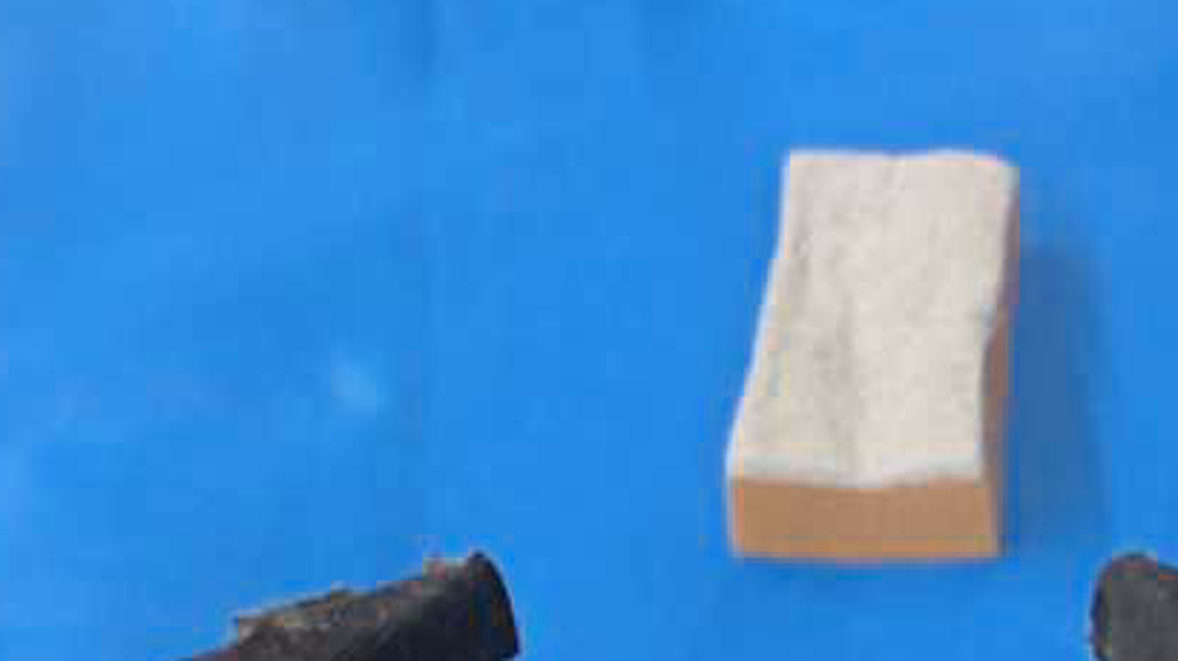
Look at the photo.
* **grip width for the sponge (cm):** 6
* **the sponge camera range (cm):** 41
